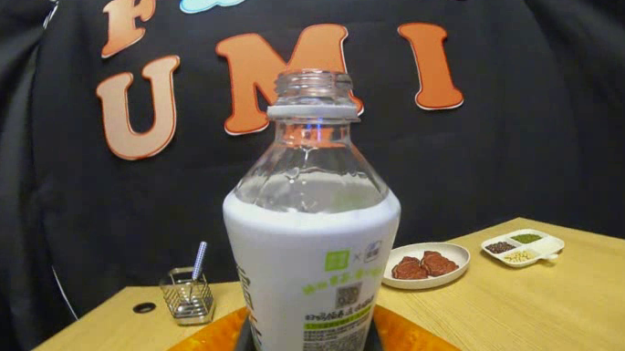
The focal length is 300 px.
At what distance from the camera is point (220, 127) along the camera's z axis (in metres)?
0.678

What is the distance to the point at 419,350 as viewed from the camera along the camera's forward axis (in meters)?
0.092

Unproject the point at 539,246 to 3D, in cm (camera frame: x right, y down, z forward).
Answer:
(44.8, 15.8, 44.7)

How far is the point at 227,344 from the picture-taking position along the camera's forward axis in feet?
0.333

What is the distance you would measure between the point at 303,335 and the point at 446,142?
2.403 ft

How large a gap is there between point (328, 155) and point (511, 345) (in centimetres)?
34.3

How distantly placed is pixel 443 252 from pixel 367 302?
0.525 m

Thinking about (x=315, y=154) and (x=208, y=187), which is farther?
(x=208, y=187)

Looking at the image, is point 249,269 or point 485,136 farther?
point 485,136

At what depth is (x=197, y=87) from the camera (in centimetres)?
67.6

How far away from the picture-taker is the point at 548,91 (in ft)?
2.453

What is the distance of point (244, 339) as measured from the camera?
10.7 cm

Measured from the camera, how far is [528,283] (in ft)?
1.119

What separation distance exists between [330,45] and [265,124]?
28.8 centimetres

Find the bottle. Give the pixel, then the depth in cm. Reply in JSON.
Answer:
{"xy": [310, 278], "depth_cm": 8.1}

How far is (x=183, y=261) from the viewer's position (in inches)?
27.25

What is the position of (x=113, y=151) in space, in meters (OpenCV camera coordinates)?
(-0.536, -0.076, 0.678)
